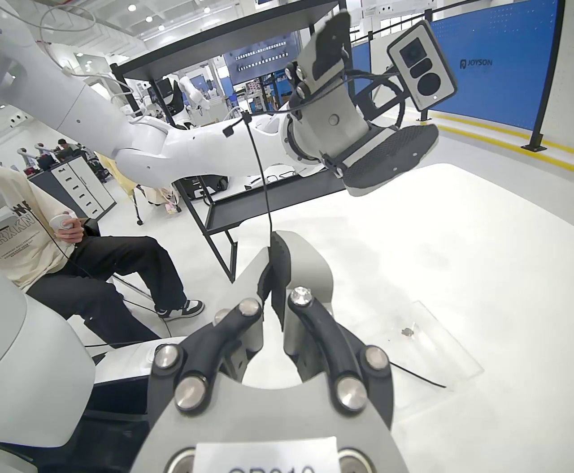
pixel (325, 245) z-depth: 437 millimetres
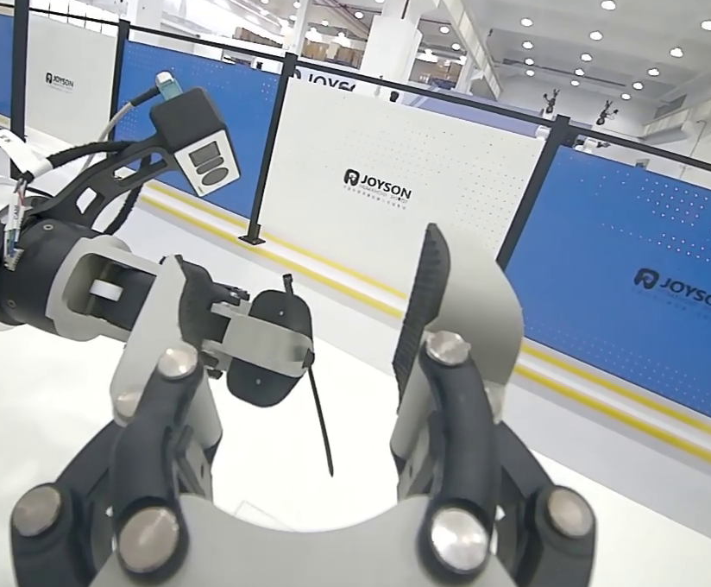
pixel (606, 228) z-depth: 1791 millimetres
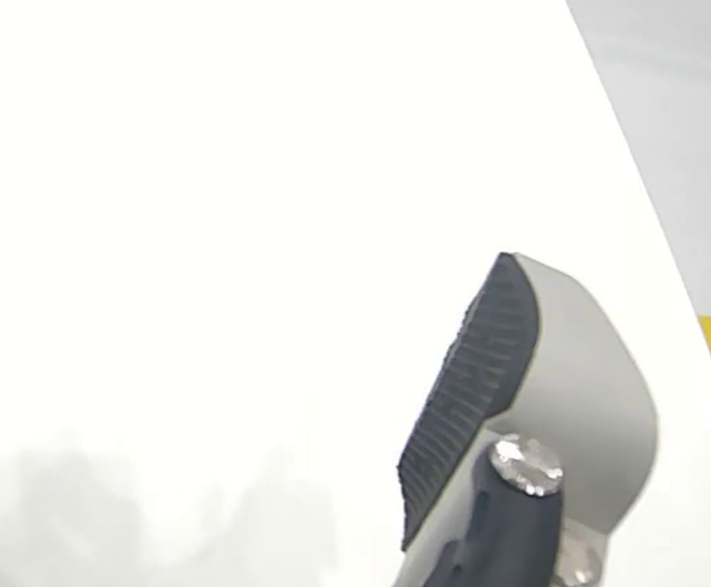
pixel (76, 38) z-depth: 264 millimetres
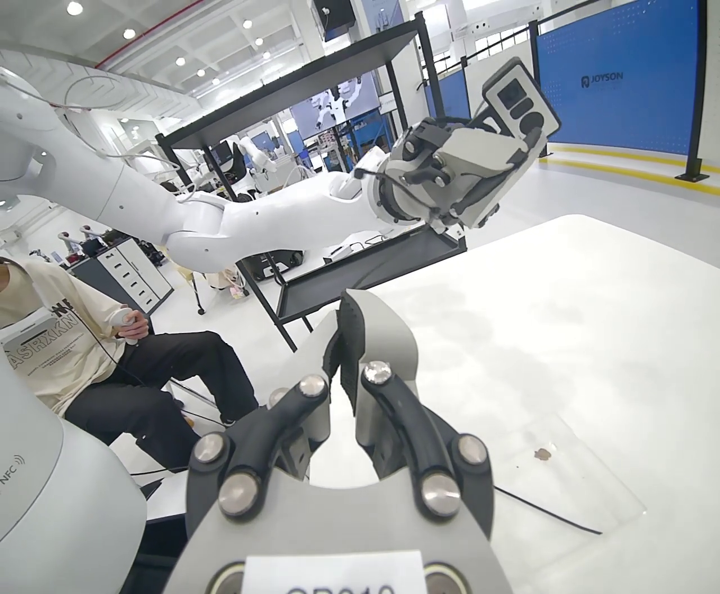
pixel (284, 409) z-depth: 75 millimetres
